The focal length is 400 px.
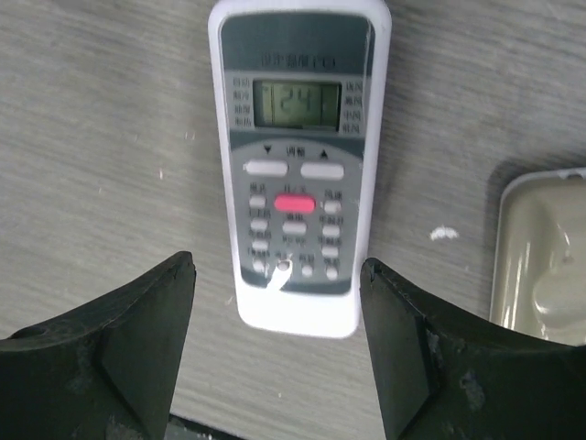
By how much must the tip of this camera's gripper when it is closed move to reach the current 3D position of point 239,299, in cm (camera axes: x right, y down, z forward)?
(-1.7, 1.7, 2.4)

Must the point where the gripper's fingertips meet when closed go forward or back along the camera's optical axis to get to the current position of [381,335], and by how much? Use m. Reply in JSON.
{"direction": "back", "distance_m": 0.033}

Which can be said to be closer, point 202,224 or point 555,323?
point 555,323

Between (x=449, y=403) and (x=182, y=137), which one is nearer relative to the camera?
(x=449, y=403)

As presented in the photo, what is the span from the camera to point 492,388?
5.7cm

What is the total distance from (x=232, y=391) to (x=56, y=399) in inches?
7.55

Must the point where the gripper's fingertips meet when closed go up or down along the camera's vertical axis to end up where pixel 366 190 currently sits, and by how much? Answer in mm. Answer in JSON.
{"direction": "up", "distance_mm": 28}

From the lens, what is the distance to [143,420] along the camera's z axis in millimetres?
96

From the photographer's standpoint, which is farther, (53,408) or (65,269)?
(65,269)

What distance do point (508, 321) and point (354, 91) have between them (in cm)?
10.5

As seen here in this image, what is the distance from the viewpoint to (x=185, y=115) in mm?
151

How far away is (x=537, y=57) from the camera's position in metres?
0.122

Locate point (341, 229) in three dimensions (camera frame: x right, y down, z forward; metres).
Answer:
(0.017, 0.004, 0.145)

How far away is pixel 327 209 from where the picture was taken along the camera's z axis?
14.1 cm

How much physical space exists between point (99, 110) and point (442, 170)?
135mm

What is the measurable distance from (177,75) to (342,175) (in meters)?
0.071

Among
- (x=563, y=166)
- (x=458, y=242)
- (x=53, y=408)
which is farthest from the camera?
(x=458, y=242)

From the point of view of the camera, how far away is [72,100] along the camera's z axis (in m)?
0.156

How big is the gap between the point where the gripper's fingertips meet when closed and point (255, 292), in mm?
25

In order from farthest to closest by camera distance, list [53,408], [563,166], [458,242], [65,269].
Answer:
[65,269] > [458,242] > [563,166] > [53,408]

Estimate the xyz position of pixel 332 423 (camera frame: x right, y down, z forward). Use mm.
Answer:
(23, 120, 234)

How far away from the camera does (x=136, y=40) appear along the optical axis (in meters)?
0.140

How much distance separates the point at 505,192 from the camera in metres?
0.141

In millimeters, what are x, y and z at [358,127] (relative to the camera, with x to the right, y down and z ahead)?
(20, -29, 125)

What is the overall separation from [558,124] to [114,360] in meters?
0.146

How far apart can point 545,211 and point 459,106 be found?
0.142ft

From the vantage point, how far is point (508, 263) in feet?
0.466
